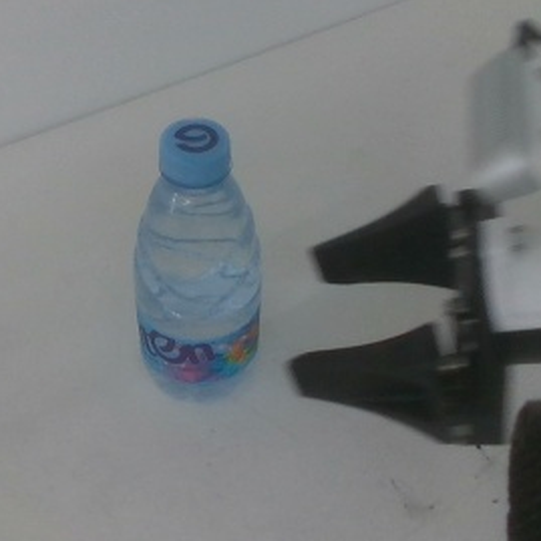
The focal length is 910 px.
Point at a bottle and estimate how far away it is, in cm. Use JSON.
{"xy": [202, 264], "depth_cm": 42.1}
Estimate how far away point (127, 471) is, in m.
0.484
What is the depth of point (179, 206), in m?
0.410
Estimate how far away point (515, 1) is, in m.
0.794
